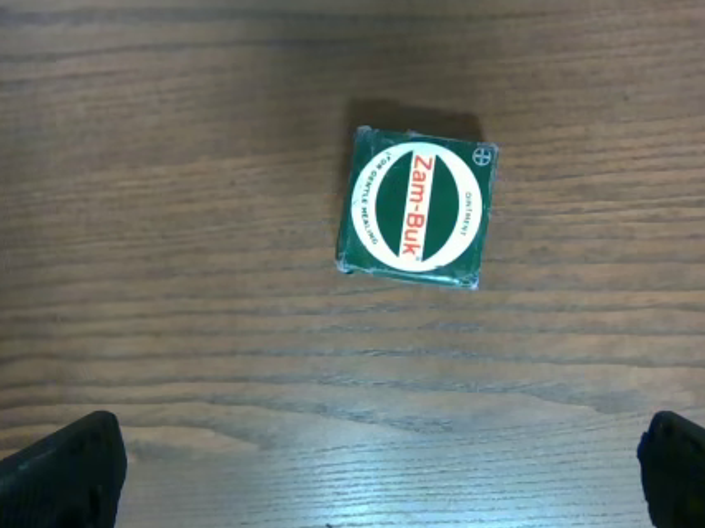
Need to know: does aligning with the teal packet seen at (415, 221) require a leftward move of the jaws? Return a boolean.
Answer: False
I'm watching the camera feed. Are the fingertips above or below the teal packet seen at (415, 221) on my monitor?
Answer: Below.
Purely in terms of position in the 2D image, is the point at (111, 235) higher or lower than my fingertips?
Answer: Higher.
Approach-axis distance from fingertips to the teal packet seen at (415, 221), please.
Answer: 142mm.
